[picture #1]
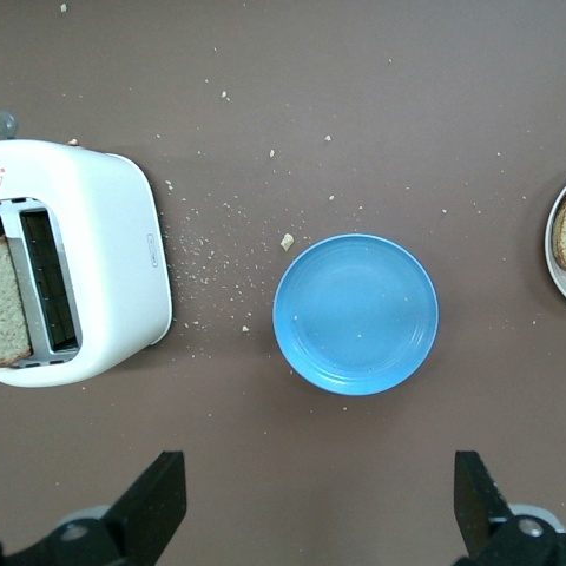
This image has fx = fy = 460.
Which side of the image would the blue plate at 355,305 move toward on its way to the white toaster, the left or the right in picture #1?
Left.
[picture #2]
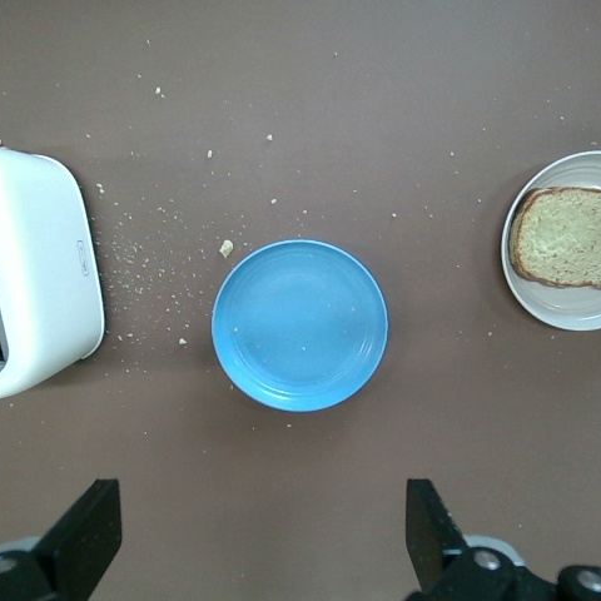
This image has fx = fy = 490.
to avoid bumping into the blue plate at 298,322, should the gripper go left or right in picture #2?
Left.
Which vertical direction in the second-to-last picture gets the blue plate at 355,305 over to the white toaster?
Up.
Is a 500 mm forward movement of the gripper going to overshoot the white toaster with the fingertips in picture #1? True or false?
True.
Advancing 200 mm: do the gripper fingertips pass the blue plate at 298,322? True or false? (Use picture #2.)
False.
